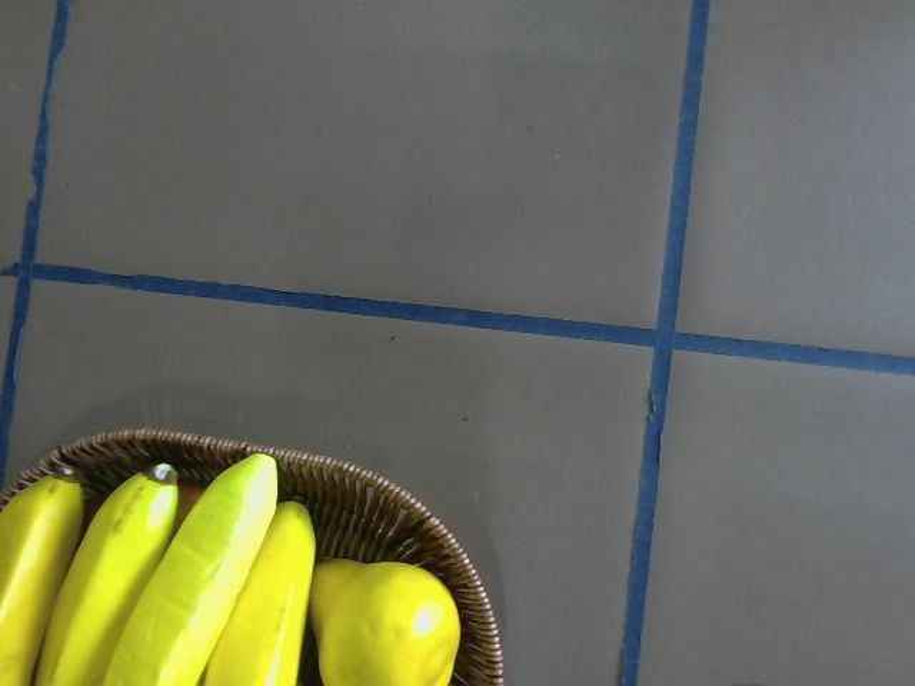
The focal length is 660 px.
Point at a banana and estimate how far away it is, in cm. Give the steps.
Pixel: (119, 553)
Endpoints: (73, 561), (139, 592)
Size in the image = sqrt((139 - 73)^2 + (592 - 561)^2) = 73 px
True size ≈ 3.5 cm
Distance from the camera = focal length * true size / size in the image = 660 * 3.5 / 73 = 31.6 cm
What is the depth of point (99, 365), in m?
0.42
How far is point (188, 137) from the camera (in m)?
0.41
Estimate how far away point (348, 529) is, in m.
0.39
